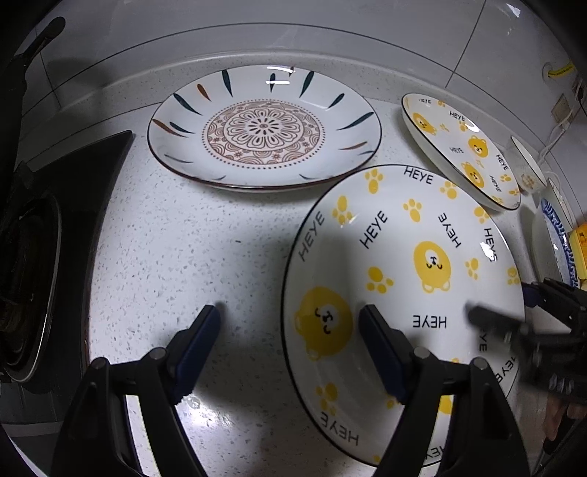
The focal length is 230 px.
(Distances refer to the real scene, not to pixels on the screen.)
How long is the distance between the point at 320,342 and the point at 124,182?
0.196 metres

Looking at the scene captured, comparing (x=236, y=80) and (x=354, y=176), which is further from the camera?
(x=236, y=80)

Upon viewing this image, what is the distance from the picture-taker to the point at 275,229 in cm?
14.5

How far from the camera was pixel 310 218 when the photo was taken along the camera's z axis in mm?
114

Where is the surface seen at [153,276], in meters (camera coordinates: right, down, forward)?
(-0.087, 0.019, 0.123)

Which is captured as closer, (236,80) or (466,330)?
(466,330)

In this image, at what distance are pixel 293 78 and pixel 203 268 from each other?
21.7 cm

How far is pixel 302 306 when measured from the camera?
10.3cm

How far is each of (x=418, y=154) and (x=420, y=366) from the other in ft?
0.714

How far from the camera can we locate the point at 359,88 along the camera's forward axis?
23.0cm

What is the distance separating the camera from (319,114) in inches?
7.67

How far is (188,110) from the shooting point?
16.9cm

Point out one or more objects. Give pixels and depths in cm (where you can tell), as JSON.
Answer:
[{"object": "black stove", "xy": [33, 264]}, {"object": "tiled wall", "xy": [293, 29]}, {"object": "large white HEYE bear plate", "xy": [403, 278], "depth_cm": 13.2}, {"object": "speckled counter", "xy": [176, 257], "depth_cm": 13.0}, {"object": "mandala plate", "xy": [264, 128], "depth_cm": 17.7}]

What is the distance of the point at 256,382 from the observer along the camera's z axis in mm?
105

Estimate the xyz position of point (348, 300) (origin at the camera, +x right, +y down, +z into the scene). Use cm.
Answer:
(3.2, 3.0, 12.1)

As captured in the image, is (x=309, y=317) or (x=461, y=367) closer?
(x=461, y=367)

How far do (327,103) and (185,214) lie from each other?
17.5cm

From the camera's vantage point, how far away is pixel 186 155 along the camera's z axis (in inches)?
5.91
